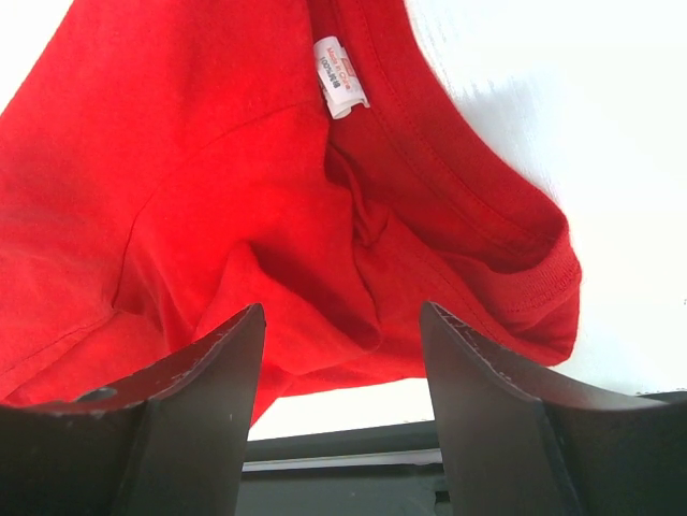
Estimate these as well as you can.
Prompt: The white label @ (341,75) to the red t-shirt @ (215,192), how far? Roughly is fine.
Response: The direct distance between the white label @ (341,75) and the red t-shirt @ (215,192) works out to 8 centimetres.

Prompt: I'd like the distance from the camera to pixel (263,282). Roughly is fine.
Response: The estimated depth of pixel (263,282) from the camera is 19 centimetres.

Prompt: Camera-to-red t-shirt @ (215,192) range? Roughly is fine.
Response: The distance between the lens and the red t-shirt @ (215,192) is 19 centimetres.

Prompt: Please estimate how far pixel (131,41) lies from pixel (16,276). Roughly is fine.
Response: A straight line from pixel (131,41) to pixel (16,276) would be 21 centimetres long.

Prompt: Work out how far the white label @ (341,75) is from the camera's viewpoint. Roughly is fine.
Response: The depth of the white label @ (341,75) is 14 centimetres.

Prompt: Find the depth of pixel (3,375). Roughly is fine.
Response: The distance between the lens and pixel (3,375) is 38 centimetres.

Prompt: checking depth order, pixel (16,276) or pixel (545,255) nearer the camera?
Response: From the camera's viewpoint, the closer of pixel (16,276) and pixel (545,255) is pixel (545,255).

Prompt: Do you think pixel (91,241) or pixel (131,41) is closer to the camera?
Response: Between pixel (91,241) and pixel (131,41), the one closer to the camera is pixel (131,41).

